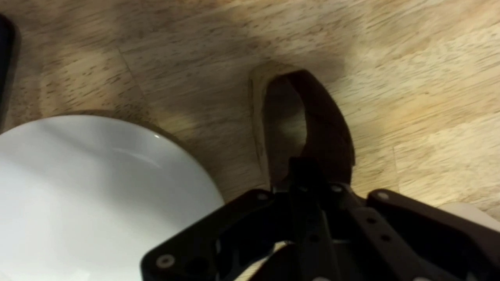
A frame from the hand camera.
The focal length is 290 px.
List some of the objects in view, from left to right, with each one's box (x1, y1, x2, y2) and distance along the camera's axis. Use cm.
white round object: [0, 116, 223, 281], 19.9 cm
black plastic object: [0, 14, 16, 109], 15.4 cm

